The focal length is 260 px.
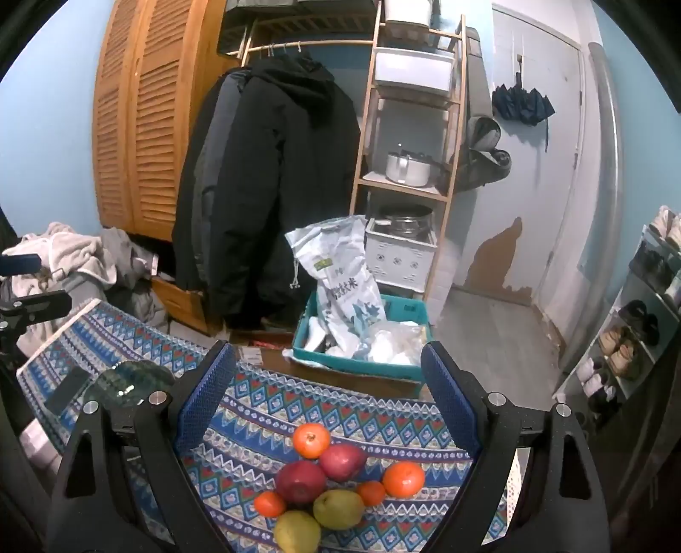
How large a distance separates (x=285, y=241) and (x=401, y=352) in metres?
0.42

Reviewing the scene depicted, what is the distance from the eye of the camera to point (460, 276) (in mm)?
1577

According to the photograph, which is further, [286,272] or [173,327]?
[173,327]

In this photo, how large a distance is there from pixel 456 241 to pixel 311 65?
2.940ft

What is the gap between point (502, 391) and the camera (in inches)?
34.98

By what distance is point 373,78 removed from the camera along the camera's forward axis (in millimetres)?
630

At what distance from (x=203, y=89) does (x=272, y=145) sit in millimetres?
358

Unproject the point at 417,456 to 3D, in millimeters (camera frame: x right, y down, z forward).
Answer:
(157, 322, 367)

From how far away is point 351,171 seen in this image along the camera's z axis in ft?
2.76

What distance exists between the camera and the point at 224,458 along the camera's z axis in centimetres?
32.5

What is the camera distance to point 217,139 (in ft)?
1.93

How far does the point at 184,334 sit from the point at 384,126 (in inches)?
48.17

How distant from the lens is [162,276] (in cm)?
102.3

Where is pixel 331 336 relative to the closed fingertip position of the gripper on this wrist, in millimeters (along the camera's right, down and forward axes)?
(5, 127, 557)

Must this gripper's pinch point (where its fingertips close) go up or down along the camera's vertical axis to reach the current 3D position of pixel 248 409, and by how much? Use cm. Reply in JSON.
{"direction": "down", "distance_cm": 20.9}

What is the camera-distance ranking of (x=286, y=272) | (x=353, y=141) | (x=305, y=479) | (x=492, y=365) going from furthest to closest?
1. (x=492, y=365)
2. (x=353, y=141)
3. (x=286, y=272)
4. (x=305, y=479)

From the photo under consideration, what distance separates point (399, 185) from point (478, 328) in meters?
1.00

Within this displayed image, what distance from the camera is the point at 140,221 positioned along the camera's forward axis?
34.00 inches

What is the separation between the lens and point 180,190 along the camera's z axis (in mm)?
675

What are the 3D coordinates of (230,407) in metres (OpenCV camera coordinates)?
(-0.179, 0.238, 0.406)

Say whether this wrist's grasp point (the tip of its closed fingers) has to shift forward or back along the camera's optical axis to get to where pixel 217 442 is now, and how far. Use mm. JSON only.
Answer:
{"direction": "forward", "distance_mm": 215}

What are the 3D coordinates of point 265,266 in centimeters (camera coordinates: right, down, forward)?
(-19.0, -2.6, 76.2)

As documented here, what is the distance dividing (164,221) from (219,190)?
0.39 metres

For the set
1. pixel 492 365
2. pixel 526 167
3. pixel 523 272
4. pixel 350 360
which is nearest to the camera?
pixel 350 360

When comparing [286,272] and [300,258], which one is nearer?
[300,258]

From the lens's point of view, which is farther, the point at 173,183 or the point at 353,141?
the point at 353,141

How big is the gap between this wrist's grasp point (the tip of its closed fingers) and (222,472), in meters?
0.37
